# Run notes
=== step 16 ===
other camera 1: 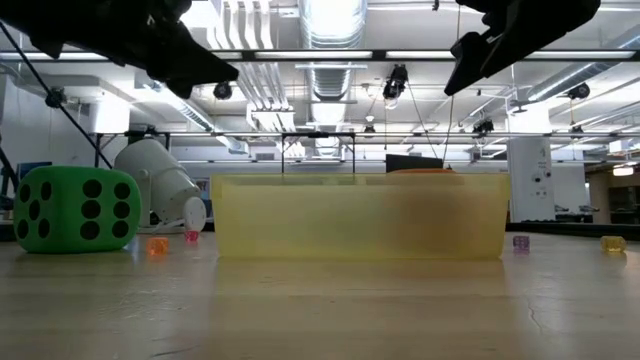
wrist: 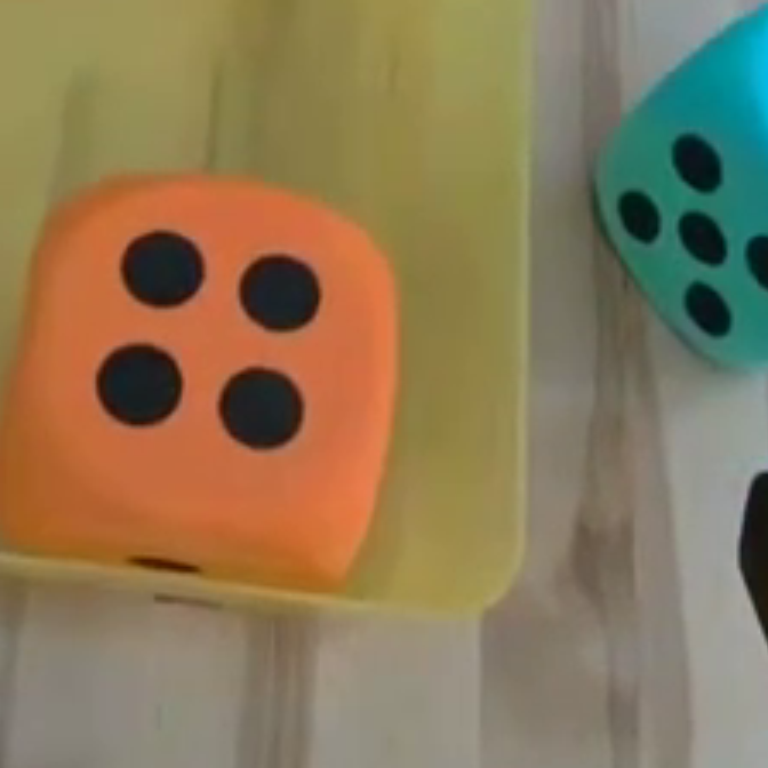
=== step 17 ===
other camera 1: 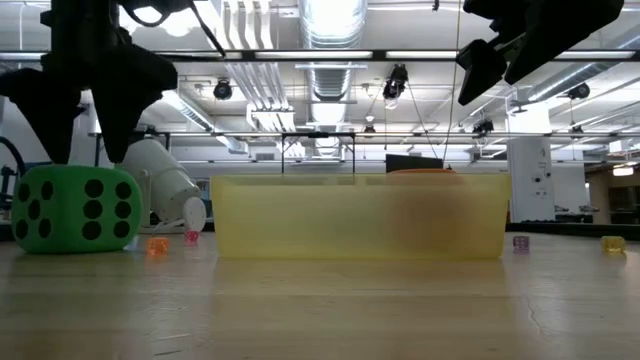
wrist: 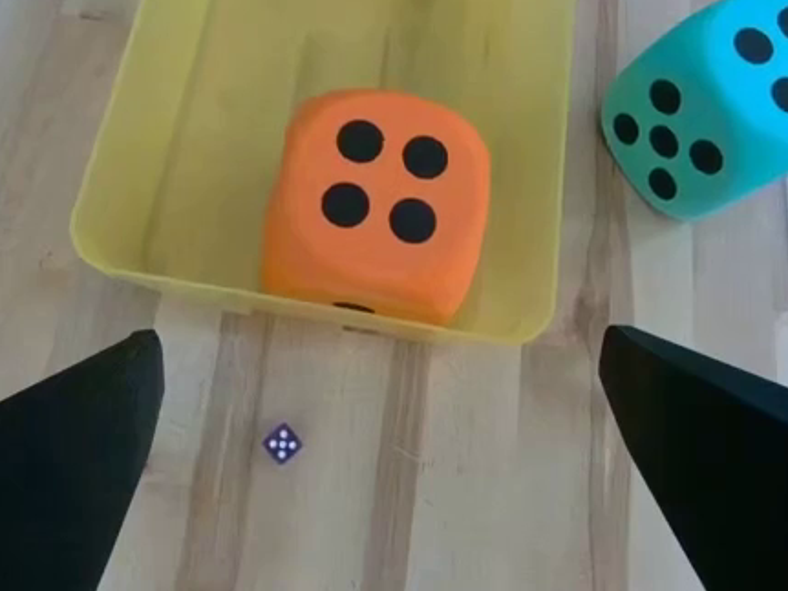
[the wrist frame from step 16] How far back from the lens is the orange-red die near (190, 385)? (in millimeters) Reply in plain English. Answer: It's about 227 mm away.
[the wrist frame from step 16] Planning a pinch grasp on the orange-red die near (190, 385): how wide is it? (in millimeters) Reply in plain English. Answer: It's about 78 mm across.
